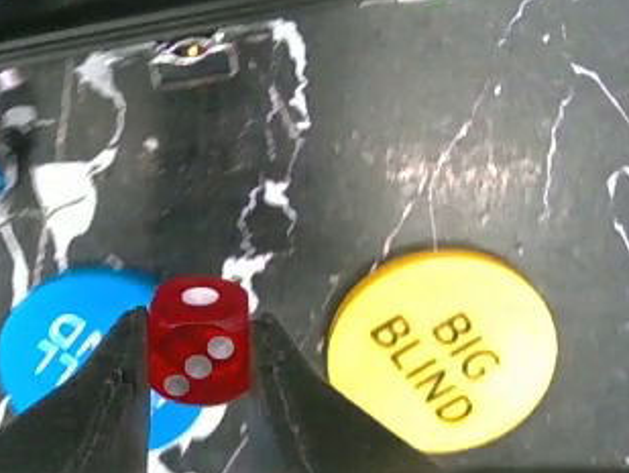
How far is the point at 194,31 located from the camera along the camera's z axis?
0.121 metres

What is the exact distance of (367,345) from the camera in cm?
18.2

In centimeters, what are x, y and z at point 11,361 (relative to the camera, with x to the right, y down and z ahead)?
(-7.1, 2.9, 17.9)

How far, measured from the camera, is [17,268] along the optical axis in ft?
0.575

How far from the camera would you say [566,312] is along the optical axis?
0.186 m

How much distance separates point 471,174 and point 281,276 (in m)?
0.046

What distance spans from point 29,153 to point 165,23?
0.061 metres

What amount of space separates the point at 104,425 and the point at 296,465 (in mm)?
23

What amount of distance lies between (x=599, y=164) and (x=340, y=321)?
63 mm

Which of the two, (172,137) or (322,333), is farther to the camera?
(322,333)

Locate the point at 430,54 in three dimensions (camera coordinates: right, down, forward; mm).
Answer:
(22, -36, 161)

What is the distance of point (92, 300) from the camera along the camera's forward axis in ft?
0.572

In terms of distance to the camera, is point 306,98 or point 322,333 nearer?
point 306,98

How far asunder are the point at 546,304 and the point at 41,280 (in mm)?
113

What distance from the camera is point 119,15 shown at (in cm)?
11.7

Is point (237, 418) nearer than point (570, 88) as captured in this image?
No

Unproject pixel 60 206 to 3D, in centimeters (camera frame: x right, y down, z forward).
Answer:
(-5.6, -0.6, 17.0)

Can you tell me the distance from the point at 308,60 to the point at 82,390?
3.37 inches

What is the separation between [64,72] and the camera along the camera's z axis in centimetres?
15.8

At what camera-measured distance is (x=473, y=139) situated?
168 millimetres

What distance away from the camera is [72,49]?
0.396 feet
